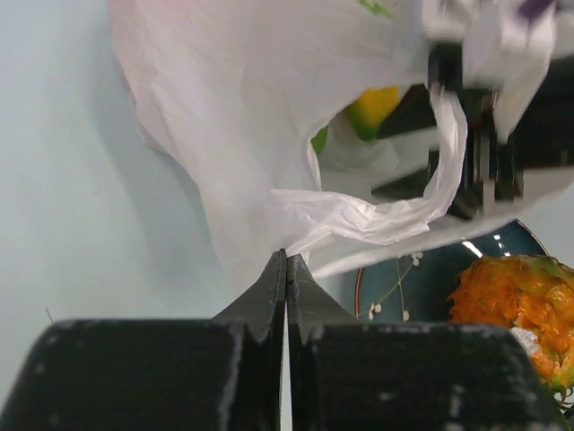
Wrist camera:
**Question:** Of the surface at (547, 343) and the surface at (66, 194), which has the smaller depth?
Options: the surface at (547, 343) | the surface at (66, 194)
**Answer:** the surface at (547, 343)

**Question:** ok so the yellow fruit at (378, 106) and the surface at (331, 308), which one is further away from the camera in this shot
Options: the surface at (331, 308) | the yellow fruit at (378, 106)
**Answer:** the yellow fruit at (378, 106)

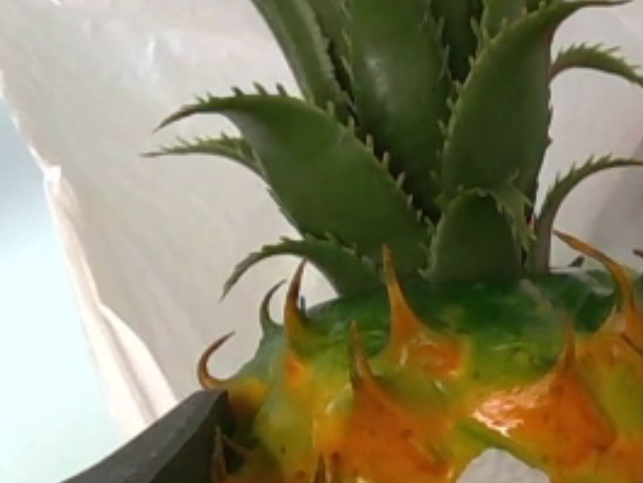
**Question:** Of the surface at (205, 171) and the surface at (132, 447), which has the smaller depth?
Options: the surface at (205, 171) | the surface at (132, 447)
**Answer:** the surface at (132, 447)

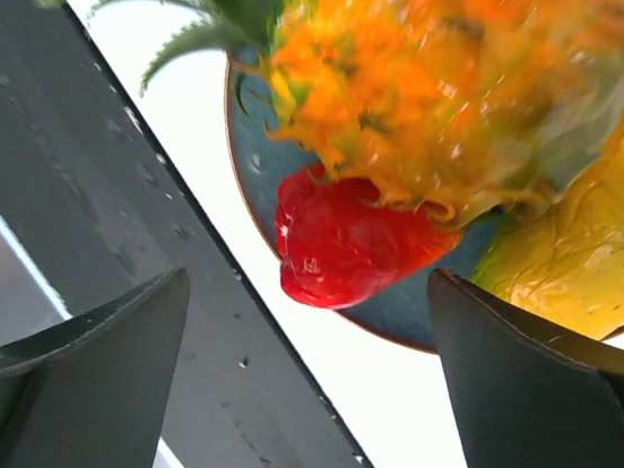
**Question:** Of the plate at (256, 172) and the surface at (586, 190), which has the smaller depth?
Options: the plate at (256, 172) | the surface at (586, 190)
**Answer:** the surface at (586, 190)

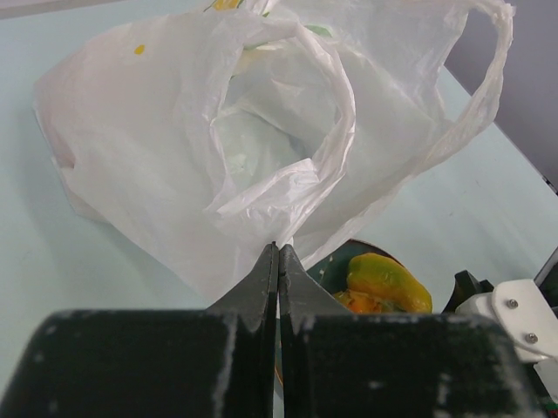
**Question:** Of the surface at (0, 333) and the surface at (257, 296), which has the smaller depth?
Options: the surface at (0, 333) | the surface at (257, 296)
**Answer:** the surface at (257, 296)

